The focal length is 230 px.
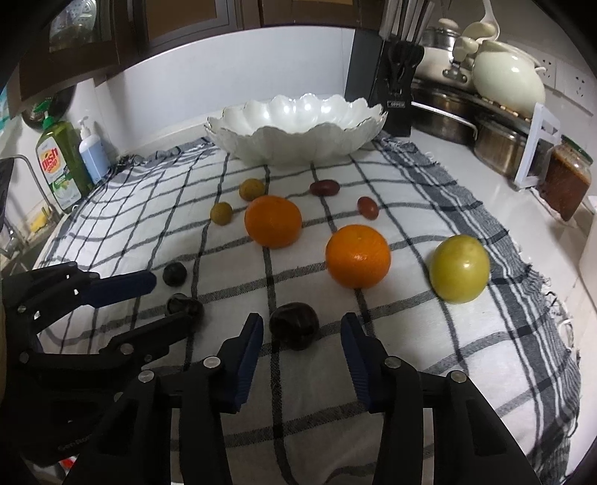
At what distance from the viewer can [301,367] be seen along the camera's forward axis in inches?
4.93

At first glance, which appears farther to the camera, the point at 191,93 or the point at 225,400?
the point at 191,93

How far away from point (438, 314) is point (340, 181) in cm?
18.8

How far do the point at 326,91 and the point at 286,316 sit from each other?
21.67 inches

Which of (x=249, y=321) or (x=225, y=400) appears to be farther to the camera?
(x=249, y=321)

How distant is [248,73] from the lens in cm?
38.0

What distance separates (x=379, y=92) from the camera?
32.2 cm

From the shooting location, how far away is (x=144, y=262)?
193 millimetres

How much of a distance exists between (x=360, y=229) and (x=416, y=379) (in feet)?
0.35

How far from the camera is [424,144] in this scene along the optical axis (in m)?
0.36

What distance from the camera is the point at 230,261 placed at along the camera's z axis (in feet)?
0.61

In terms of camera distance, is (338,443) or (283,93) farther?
(283,93)

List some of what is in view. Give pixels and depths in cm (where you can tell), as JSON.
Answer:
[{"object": "white scalloped bowl", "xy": [299, 146], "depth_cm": 24.4}, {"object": "sauce jar", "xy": [567, 179]}, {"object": "cream pot", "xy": [509, 84]}, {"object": "green fruit", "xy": [459, 273], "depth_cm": 12.4}, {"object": "knife block", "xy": [396, 75], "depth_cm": 28.6}]

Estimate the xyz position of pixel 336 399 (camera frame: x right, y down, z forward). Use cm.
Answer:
(1.9, 8.0, 11.0)

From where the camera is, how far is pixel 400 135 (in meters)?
0.39

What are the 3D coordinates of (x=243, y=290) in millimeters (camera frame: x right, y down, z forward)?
(-43, 25, 166)

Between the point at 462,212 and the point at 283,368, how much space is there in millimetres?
244

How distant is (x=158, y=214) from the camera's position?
0.821 ft
